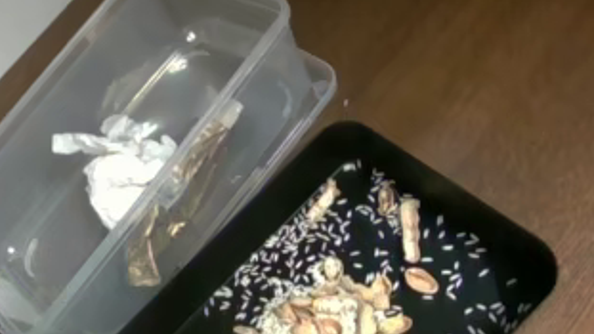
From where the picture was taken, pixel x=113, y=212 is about 495 millimeters away.
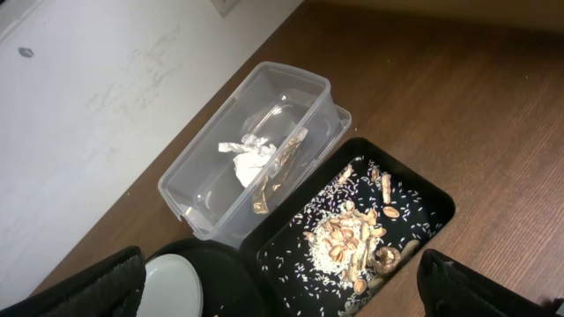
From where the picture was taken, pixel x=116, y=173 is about 703 millimeters away.
